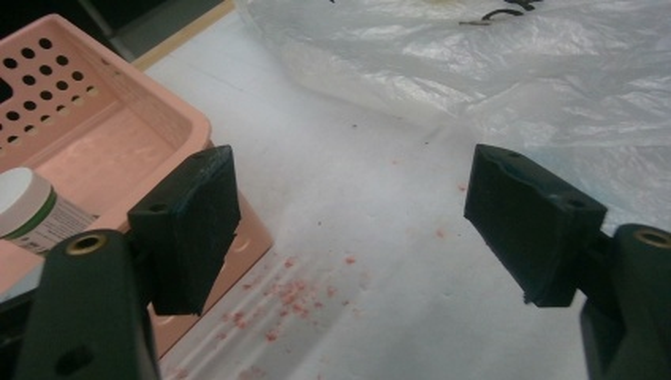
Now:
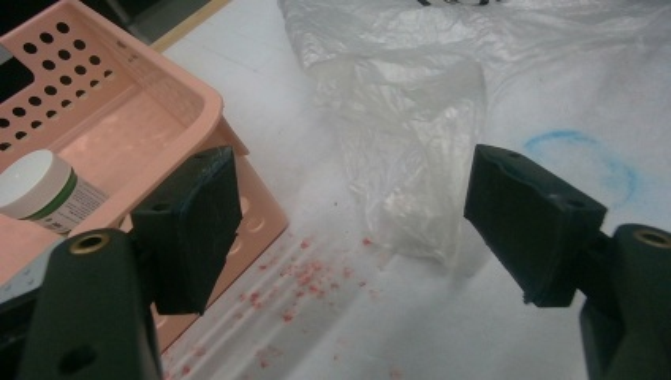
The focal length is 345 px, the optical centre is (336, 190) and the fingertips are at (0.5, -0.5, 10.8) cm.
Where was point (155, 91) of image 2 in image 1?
[139, 107]
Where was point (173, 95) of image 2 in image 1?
[158, 115]
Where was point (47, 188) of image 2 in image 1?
[26, 206]
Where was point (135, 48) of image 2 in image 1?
[117, 66]
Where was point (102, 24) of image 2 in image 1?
[84, 41]
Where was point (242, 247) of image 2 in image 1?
[228, 266]
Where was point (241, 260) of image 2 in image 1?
[226, 278]
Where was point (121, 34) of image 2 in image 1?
[103, 51]
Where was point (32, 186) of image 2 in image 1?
[10, 204]
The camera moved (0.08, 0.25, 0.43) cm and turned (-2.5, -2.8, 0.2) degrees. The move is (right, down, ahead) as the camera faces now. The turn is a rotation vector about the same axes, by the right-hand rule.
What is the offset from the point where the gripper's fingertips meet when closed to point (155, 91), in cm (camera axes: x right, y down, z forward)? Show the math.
Match in image 1: (139, 107)
Lens distortion: small
Without the rotation = (139, 107) rotated by (2.5, 2.8, -0.2) degrees = (158, 94)
Disparity in x = 158 - 155 = 3 px, too small to triangulate
Depth ≈ 25.2 cm
Right of the camera ≈ -13.3 cm
Down from the camera ≈ -7.4 cm
From the fingertips = (right, down, depth) - fingertips = (-13.3, -7.4, 25.2) - (0.5, -0.5, 10.8) = (-13.8, -6.9, 14.4) cm
If I closed now, would that point be between the fingertips? no
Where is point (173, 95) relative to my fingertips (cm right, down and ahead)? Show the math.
Match in image 1: (158, 115)
Lens distortion: small
Without the rotation = (158, 115) rotated by (2.5, 2.8, -0.2) degrees = (177, 102)
Disparity in y = 102 - 95 = 7 px, too small to triangulate
Depth ≈ 18.7 cm
Right of the camera = (x - centre x) · depth / focal length = (173 - 336) · 18.7 / 345 = -8.8 cm
Down from the camera = (y - centre y) · depth / focal length = (95 - 190) · 18.7 / 345 = -5.1 cm
From the fingertips = (right, down, depth) - fingertips = (-8.8, -5.1, 18.7) - (0.5, -0.5, 10.8) = (-9.3, -4.6, 7.9) cm
If I closed now, would that point be between the fingertips? no
